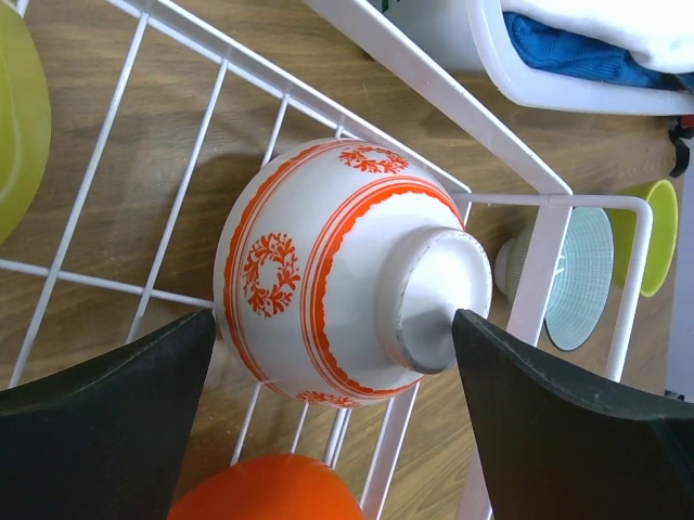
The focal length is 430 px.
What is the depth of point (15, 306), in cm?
15.4
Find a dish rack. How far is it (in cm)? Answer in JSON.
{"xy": [352, 16], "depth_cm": 10.6}
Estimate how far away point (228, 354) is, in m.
0.21
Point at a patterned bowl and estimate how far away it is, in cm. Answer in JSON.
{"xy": [348, 262], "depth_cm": 12.9}
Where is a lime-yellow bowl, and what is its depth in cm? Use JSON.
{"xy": [658, 194], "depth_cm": 40.9}
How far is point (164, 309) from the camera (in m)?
0.19
